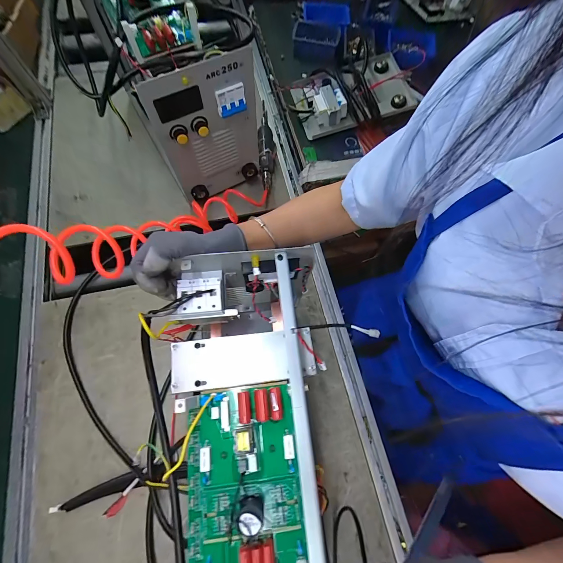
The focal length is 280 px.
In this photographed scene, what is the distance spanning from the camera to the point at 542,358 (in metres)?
0.181

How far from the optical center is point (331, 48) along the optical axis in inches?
36.96

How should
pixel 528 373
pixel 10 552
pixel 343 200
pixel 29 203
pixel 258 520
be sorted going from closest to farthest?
pixel 528 373
pixel 258 520
pixel 343 200
pixel 10 552
pixel 29 203

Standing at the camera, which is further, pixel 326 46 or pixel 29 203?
pixel 326 46

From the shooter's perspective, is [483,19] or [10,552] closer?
[10,552]

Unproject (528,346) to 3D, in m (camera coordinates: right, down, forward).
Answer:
(0.166, 0.044, 0.186)

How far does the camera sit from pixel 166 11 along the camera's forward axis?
580 mm

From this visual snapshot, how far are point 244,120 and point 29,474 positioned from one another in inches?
30.67

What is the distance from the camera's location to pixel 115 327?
0.597 meters

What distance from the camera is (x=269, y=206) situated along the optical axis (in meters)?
0.709

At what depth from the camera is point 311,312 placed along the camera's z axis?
0.626 m

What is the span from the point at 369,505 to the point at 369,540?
5.1 cm

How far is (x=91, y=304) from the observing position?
61.0 cm

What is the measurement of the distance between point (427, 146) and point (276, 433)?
1.072 ft

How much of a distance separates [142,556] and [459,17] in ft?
5.412

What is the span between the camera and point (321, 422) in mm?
549

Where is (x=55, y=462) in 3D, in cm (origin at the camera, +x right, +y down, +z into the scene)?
(-41.6, 33.3, 50.8)

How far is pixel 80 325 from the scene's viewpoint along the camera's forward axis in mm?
595

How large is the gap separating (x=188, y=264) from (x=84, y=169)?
725 millimetres

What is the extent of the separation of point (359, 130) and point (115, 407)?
87.9 cm

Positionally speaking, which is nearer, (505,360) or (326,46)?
(505,360)

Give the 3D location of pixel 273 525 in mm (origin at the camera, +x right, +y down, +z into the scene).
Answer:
(-8, 247, 280)

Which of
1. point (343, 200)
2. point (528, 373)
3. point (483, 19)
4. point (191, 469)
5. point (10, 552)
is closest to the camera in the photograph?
point (528, 373)
